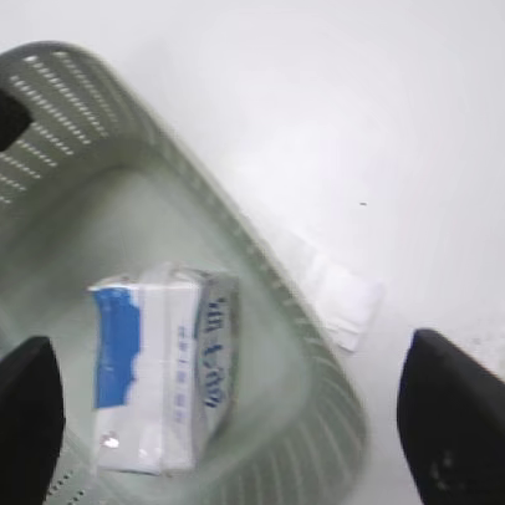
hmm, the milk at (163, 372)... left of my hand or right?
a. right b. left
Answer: b. left
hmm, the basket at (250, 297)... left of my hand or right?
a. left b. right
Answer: b. right
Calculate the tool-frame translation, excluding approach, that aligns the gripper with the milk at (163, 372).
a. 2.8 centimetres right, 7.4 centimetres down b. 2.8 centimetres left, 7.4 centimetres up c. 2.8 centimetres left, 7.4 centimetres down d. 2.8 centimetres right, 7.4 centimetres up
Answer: c. 2.8 centimetres left, 7.4 centimetres down
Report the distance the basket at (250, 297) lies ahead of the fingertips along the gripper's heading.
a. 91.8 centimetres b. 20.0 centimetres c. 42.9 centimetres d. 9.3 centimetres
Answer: b. 20.0 centimetres
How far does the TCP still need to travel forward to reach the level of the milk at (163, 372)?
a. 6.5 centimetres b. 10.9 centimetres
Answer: b. 10.9 centimetres
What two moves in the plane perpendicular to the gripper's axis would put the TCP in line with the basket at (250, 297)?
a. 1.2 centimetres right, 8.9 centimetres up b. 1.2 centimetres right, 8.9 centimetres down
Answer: b. 1.2 centimetres right, 8.9 centimetres down
